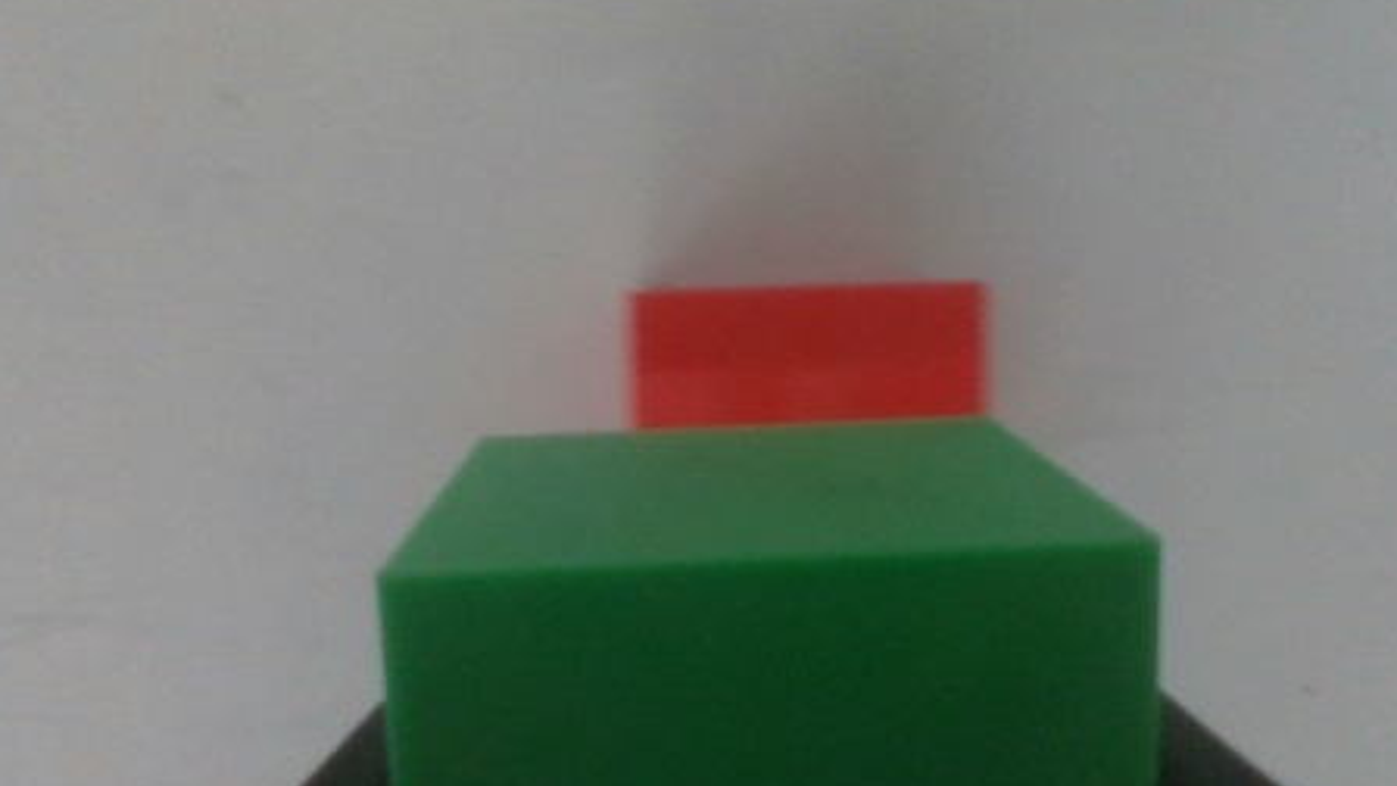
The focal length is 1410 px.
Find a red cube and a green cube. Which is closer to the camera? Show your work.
Red cube: at (812, 357), depth ~ 23.9 cm
Green cube: at (774, 706), depth ~ 10.3 cm
Depths: 10.3 < 23.9
Closer: green cube
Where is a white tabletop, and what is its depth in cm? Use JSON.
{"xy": [116, 251], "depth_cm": 23.9}
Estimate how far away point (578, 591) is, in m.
0.10
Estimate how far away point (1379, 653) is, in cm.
25.5
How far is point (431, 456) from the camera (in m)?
0.24
